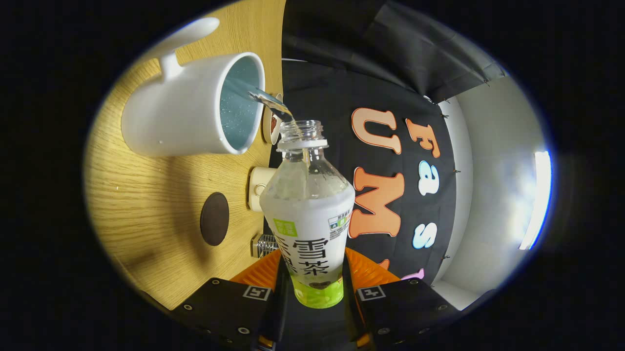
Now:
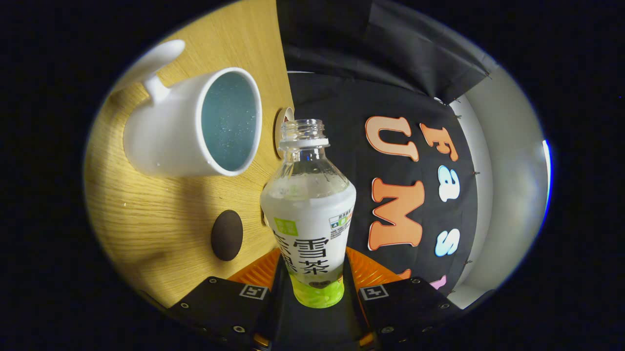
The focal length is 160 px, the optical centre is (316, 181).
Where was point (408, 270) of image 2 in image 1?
[386, 260]
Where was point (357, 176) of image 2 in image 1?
[340, 164]
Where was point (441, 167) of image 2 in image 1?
[422, 162]
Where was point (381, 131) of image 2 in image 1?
[366, 123]
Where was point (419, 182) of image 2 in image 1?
[399, 174]
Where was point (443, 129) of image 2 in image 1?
[428, 127]
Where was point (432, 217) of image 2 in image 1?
[411, 209]
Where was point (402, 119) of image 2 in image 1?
[389, 112]
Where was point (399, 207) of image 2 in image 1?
[379, 197]
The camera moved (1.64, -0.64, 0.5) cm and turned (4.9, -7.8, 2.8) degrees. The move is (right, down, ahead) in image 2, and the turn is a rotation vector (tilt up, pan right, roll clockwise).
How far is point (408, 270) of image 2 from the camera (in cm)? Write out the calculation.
Same point in image 1: (386, 260)
Lens distortion: too large to triangulate
Estimated depth ≈ 56.3 cm
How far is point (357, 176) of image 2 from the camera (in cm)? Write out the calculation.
Same point in image 1: (340, 164)
Lens distortion: small
With the camera's turn undone = (340, 164) rotated by (-4.9, 7.8, -2.8) degrees = (362, 176)
Parallax in x = 362 - 357 = 5 px, too small to triangulate
Estimated depth ≈ 66.8 cm
